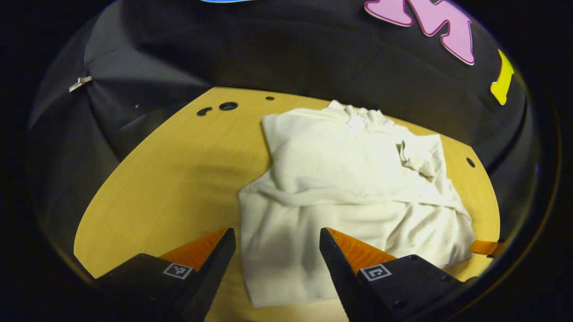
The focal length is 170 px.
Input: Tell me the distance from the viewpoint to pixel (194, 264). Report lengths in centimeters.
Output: 7.0 centimeters
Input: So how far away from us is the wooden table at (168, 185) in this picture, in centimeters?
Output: 23.3 centimeters
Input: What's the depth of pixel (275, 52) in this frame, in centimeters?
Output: 33.9 centimeters
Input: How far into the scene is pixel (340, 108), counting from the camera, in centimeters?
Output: 42.5 centimeters
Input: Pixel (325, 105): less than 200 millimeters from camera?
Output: no
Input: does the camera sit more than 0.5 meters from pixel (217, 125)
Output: no
